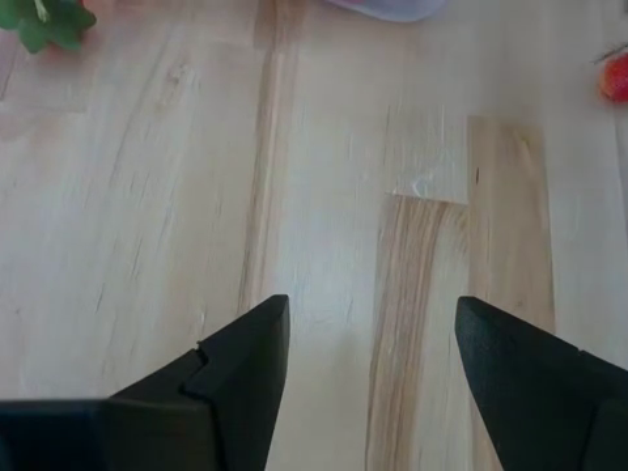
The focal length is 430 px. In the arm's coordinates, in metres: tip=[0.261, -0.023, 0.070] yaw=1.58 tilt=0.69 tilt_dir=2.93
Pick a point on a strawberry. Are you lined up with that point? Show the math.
Strawberry: at (623, 79)
Where the gripper would land, going straight down: (330, 338)
Offset right in the picture ≈ 0.156 m
Offset up in the picture ≈ 0.137 m
Picture right, in the arm's axes = (cos(yaw), sin(yaw)) = (cos(1.58), sin(1.58)) = (-0.009, 1.000)
Picture up, in the arm's axes = (-sin(yaw), cos(yaw)) = (-1.000, -0.009)
Move = offset right · picture right + offset up · picture up = 0.156 · (-0.009, 1.000) + 0.137 · (-1.000, -0.009) = (-0.138, 0.155) m
Target = tip + move = (0.261, -0.023) + (-0.138, 0.155) = (0.123, 0.132) m
Length of the move = √((-0.138)² + 0.155²) = 0.208 m
Lined up (within 0.02 m)? 0.208 ≥ 0.02, so no
